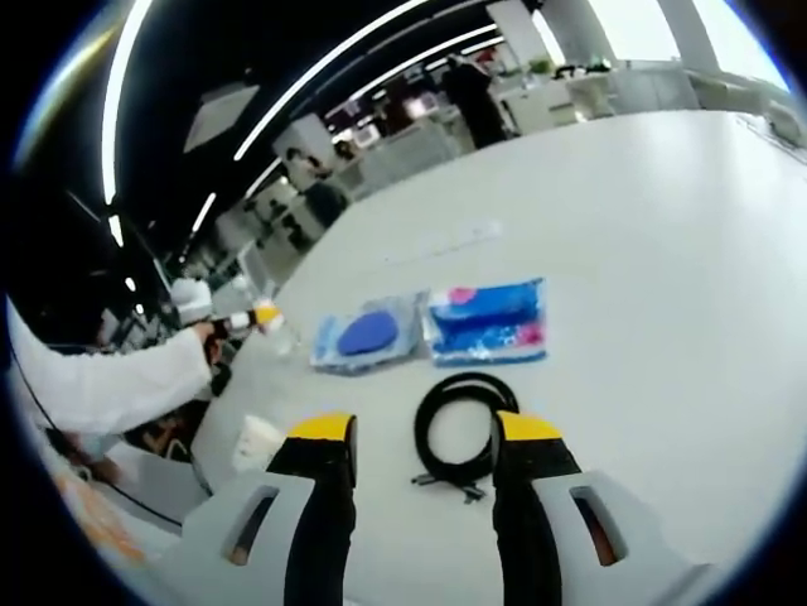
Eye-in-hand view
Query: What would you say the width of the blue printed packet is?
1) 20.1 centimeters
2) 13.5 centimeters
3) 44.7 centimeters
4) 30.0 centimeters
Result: 2
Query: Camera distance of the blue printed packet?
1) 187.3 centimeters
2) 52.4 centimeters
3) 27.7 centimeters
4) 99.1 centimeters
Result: 3
